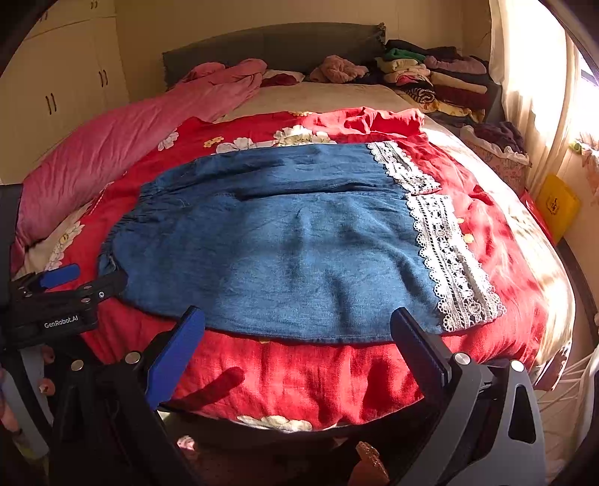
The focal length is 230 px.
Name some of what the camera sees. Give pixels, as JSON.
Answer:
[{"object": "yellow box", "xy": [558, 206]}]

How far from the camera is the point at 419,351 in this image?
80mm

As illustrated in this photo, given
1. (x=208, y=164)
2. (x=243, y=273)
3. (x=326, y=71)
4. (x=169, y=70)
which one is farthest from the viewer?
(x=169, y=70)

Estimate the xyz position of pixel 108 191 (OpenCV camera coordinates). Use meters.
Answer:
(-0.469, -0.135, 0.416)

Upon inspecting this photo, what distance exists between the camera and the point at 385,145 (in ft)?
1.409

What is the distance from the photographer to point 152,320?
209 mm

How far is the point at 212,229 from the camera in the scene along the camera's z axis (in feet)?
0.911

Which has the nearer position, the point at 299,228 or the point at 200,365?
the point at 200,365

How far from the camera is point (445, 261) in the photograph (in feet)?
0.705

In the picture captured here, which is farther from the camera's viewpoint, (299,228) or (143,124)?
(143,124)

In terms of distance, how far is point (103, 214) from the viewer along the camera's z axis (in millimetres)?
365

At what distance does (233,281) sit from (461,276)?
238mm

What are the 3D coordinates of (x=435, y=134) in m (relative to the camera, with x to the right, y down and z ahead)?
(0.440, -0.355, 0.568)

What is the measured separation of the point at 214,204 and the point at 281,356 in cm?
21.9

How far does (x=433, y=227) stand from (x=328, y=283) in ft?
0.511

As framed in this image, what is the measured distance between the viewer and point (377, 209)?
27.9 centimetres

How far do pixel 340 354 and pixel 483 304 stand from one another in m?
0.142

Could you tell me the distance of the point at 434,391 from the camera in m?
0.061
